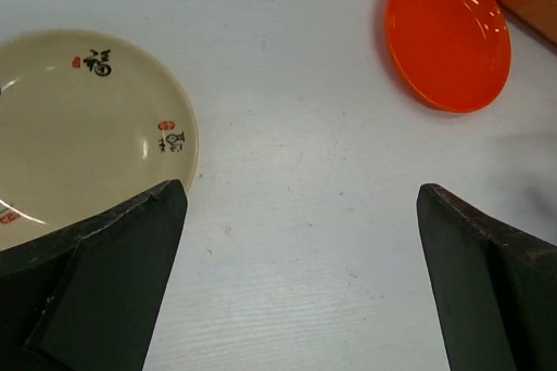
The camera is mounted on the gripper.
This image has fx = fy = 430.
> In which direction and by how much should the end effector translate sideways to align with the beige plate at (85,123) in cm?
15.0 cm to the left, roughly.
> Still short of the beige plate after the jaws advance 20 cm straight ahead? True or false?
false
